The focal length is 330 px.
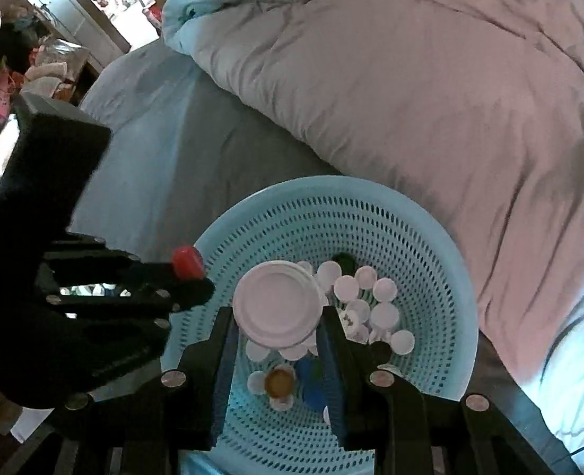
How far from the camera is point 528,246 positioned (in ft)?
0.910

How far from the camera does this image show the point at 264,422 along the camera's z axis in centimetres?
32.9

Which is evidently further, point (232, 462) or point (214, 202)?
point (214, 202)

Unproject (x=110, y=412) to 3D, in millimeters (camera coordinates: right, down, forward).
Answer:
(-46, 46, 66)

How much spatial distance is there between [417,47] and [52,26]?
2117mm

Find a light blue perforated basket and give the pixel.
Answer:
(441, 259)

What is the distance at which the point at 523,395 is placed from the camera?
0.272 metres

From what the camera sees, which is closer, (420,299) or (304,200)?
(420,299)

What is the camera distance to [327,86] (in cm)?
45.7

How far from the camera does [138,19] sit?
2.519 m

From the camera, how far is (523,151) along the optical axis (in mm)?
295

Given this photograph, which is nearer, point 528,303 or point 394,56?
point 528,303

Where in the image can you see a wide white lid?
(278, 304)

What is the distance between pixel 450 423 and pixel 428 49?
1.661 feet

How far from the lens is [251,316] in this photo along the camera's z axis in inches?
4.37

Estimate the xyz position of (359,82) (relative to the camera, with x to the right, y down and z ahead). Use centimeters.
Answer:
(10.1, -22.6, 43.2)

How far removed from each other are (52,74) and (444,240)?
1916 mm

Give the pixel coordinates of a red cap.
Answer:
[188,262]

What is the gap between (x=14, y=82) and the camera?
1099 millimetres

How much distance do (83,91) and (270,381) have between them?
193.4cm
